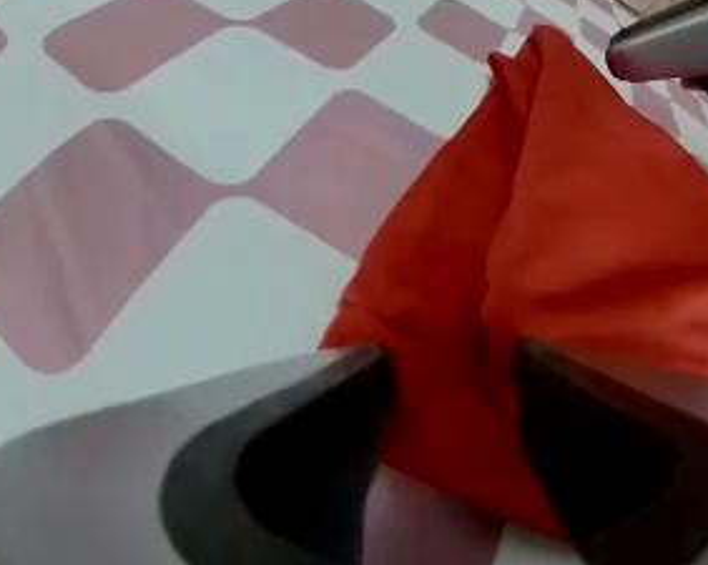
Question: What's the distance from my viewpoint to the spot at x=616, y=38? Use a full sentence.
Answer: Measured from the camera, the spot at x=616, y=38 is 5.7 inches away.

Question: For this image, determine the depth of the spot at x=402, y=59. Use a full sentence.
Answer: The distance between the camera and the spot at x=402, y=59 comes out to 7.8 inches.

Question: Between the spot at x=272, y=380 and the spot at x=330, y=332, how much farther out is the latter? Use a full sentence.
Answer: The additional distance from the camera to the spot at x=330, y=332, beyond the spot at x=272, y=380, is 2.2 inches.

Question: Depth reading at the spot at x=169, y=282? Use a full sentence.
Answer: The z-distance from the camera to the spot at x=169, y=282 is 5.0 inches.

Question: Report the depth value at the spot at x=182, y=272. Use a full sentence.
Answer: Judging by eye, the spot at x=182, y=272 is 5.1 inches from the camera.

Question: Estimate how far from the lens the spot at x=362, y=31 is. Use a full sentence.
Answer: In camera coordinates, the spot at x=362, y=31 has a depth of 7.9 inches.

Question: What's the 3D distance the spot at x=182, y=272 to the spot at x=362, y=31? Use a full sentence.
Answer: Going straight from the spot at x=182, y=272 to the spot at x=362, y=31 covers 6.9 inches.

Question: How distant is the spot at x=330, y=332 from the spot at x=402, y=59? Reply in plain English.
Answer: Straight-line distance, the spot at x=402, y=59 to the spot at x=330, y=332: 6.5 inches.

